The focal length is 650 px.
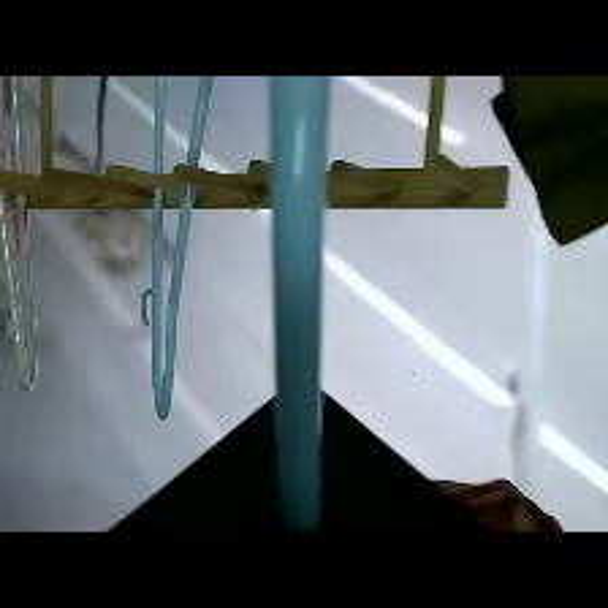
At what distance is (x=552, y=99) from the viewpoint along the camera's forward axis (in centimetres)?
29.4

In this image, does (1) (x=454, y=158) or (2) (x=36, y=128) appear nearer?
(1) (x=454, y=158)

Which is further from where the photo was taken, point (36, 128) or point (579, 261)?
point (36, 128)

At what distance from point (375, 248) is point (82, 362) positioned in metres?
0.21

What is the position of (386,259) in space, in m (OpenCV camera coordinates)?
(0.053, -0.029, 0.339)

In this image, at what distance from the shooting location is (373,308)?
345mm

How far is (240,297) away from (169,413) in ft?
0.29

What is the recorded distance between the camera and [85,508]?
44.0 cm

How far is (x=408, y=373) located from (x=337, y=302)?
0.05 meters

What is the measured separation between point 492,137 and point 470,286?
0.238 ft

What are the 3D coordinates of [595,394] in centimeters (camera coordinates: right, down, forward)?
(14.5, 3.7, 30.3)

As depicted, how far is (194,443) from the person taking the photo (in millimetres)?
400

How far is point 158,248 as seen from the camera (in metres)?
0.39

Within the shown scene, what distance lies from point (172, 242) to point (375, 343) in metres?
0.14

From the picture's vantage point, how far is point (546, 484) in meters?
0.32

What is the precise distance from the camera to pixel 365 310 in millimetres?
347

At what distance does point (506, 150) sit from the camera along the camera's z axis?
31.1 cm

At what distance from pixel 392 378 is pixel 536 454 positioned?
7.9 centimetres

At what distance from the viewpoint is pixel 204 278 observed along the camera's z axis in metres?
0.39

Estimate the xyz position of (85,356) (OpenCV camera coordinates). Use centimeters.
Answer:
(-13.1, 2.8, 43.0)
